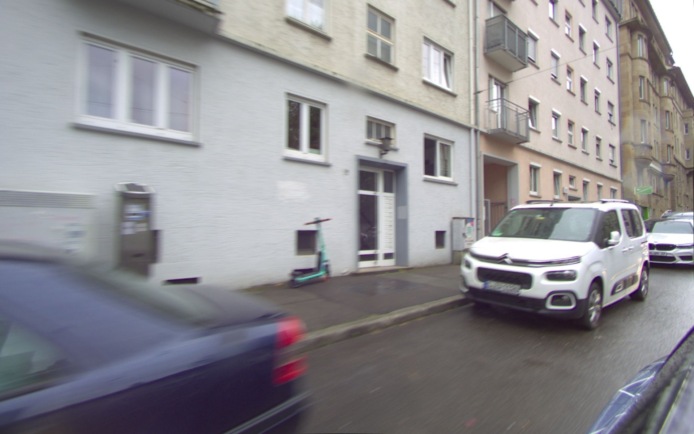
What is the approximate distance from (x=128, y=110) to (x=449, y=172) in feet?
29.2

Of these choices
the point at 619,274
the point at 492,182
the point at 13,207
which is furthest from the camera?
the point at 492,182

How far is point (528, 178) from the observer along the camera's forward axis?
14.4 m

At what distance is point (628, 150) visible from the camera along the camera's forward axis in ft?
87.8

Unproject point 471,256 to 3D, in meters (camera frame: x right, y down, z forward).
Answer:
(2.02, 0.65, 5.63)

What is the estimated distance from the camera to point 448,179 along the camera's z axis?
10.8 meters

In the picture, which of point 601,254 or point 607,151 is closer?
point 601,254

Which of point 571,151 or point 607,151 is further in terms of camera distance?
point 607,151

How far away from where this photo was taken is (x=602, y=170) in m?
20.6

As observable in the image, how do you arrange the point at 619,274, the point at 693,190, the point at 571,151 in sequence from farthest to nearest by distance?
the point at 693,190 > the point at 571,151 > the point at 619,274

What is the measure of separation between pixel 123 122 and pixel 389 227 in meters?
6.33

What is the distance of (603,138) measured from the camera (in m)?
21.7

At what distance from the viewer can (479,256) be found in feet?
17.9

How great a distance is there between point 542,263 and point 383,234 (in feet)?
15.8

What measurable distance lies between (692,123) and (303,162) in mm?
65572

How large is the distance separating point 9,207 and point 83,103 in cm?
206

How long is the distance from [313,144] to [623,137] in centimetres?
2582

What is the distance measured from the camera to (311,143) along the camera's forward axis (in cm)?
881

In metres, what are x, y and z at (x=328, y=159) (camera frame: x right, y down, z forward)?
(-0.30, -1.13, 7.88)

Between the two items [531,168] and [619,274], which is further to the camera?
[531,168]

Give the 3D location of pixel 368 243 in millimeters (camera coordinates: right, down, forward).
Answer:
(800, 888, 10766)

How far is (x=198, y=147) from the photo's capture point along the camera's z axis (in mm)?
6043

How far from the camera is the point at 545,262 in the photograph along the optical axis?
188 inches
